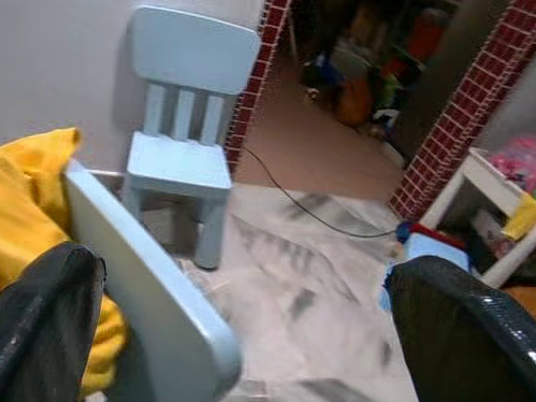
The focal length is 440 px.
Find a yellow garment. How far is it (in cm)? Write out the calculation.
Pixel: (529, 212)
Endpoints: (512, 239), (535, 200)
Size in pixels = √((535 − 512)² + (239 − 200)²) = 45 px
True size ≈ 13.5 cm
Depth = focal length × true size ÷ size in pixels = 440 × 13.5 ÷ 45 = 132.0 cm
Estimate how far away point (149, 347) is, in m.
0.402
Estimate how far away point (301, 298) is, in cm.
132.9
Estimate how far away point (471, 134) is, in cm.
157.5
